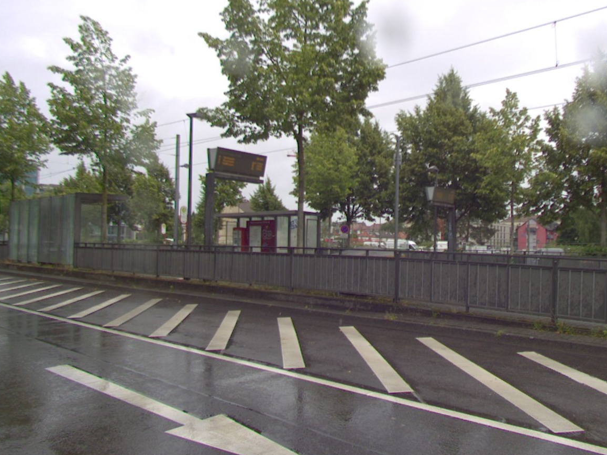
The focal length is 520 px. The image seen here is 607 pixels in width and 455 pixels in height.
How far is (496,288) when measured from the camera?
7870 mm

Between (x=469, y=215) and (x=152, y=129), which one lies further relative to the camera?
(x=469, y=215)

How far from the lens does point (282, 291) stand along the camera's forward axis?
11.5 meters

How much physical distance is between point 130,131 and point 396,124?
20.7 m

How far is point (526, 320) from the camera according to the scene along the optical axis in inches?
296

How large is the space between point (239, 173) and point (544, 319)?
9268 mm

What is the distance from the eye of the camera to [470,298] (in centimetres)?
815

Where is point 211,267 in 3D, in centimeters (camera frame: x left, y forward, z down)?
(228, 1355, 99)

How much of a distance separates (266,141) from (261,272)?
3.25 meters

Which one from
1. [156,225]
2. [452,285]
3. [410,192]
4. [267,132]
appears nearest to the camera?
[452,285]

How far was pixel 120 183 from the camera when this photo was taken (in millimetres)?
69797

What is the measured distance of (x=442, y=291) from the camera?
337 inches

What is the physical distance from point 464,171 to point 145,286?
22649 millimetres

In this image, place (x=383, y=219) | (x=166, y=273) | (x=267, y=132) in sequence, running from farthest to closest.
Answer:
(x=383, y=219), (x=166, y=273), (x=267, y=132)

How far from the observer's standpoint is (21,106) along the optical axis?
25870mm

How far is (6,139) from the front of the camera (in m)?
25.1

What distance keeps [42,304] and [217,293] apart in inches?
156

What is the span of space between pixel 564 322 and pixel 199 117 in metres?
11.0

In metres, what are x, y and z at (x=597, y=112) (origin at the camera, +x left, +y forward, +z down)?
(-15.82, 26.60, -6.04)

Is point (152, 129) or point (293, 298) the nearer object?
point (293, 298)

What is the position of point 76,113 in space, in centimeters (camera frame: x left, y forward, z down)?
(735, 1804, -363)

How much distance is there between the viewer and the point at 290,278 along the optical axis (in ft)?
37.1

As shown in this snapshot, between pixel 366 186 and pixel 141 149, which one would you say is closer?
pixel 141 149
